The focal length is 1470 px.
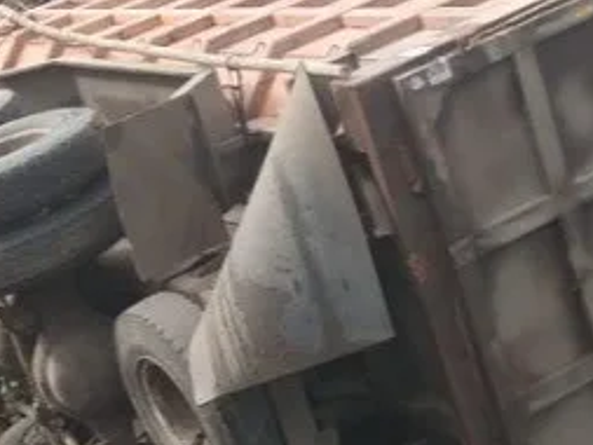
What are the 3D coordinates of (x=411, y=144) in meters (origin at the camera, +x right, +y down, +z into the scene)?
(0.36, -0.24, 4.57)

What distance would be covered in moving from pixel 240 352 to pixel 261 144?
3.16 feet

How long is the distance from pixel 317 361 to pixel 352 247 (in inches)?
14.2

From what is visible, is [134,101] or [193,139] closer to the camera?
[193,139]

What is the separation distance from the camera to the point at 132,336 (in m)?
5.01

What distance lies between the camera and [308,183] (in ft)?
14.5

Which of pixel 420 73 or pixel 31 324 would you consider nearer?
pixel 420 73

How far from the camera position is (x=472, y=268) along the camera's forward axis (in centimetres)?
467

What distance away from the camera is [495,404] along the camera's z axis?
4.69 metres

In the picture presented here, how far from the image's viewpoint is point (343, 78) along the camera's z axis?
15.2ft

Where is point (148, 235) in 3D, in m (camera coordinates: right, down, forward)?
(-0.49, 0.04, 4.86)

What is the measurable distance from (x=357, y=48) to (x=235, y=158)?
0.57m

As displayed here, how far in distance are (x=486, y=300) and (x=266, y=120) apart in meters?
1.01

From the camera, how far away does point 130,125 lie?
479cm

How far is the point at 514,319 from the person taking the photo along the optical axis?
478cm

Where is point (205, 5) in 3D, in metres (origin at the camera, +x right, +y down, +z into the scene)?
(-0.43, -1.03, 6.93)

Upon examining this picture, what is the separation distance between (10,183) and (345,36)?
132 cm

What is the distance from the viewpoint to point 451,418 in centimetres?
472

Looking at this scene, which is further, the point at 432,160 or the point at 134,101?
the point at 134,101

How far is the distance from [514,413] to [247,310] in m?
0.97

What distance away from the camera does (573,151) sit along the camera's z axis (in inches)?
194
